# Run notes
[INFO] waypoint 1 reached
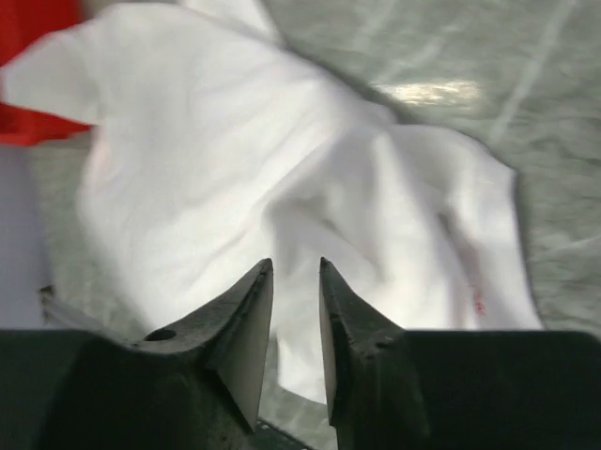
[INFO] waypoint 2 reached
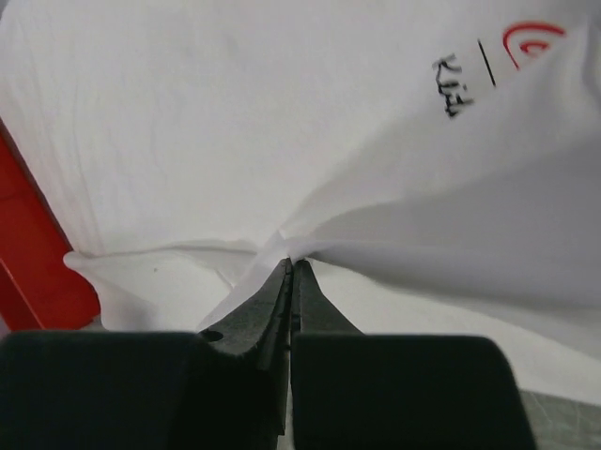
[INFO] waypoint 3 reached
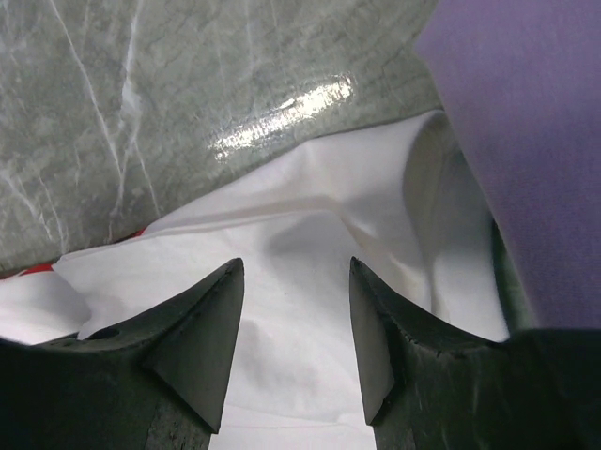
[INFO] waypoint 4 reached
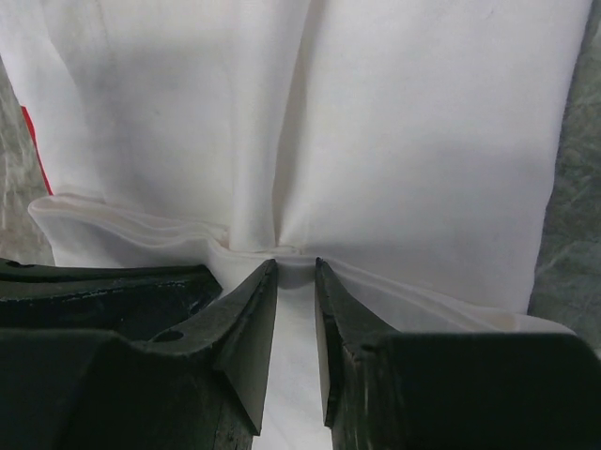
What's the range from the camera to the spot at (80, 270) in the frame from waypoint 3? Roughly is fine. roughly 20 centimetres
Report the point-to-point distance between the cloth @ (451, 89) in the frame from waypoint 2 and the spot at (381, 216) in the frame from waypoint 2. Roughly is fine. roughly 7 centimetres
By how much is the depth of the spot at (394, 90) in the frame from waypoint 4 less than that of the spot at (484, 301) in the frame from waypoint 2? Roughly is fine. 8 centimetres
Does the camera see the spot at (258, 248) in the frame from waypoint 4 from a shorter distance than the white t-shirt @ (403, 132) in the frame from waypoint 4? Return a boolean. false
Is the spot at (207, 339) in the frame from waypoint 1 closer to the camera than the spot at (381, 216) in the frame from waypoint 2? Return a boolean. true
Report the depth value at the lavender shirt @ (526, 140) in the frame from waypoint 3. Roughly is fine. roughly 8 centimetres
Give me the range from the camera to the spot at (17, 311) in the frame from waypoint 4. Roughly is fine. roughly 13 centimetres
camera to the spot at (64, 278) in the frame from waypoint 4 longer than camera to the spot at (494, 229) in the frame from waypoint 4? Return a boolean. true
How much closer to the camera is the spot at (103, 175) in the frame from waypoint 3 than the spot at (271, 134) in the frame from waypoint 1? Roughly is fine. 5 centimetres
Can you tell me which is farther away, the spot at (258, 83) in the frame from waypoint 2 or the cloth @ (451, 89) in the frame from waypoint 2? the spot at (258, 83) in the frame from waypoint 2
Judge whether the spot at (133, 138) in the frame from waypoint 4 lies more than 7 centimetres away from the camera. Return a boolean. true
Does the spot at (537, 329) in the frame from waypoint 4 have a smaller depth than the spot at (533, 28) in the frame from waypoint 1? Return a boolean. true
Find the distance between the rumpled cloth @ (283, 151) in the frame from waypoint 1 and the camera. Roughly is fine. roughly 27 centimetres
